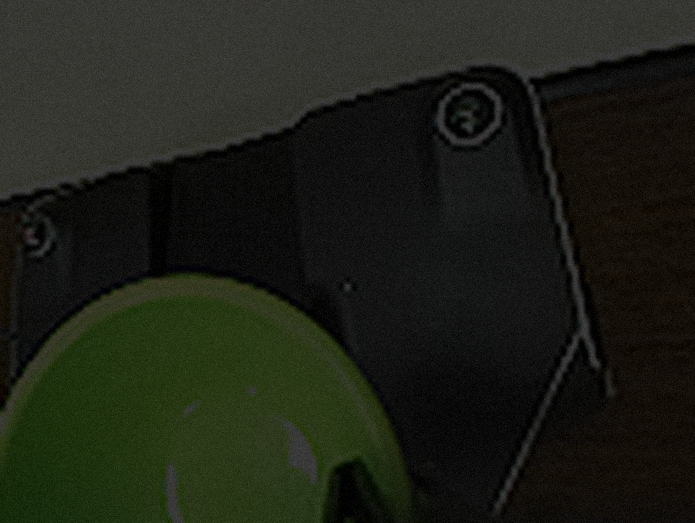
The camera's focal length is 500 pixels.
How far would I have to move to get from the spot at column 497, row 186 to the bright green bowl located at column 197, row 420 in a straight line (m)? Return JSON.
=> {"estimate_m": 0.337}
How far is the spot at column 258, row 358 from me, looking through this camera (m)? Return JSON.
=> {"estimate_m": 0.187}
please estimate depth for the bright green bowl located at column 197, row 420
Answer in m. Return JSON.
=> {"estimate_m": 0.184}
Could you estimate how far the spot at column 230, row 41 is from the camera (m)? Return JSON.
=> {"estimate_m": 0.860}
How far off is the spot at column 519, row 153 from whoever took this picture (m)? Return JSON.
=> {"estimate_m": 0.438}
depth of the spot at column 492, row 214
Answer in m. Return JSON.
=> {"estimate_m": 0.439}
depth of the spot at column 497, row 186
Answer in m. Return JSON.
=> {"estimate_m": 0.440}
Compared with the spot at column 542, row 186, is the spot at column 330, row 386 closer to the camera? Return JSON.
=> {"estimate": true}
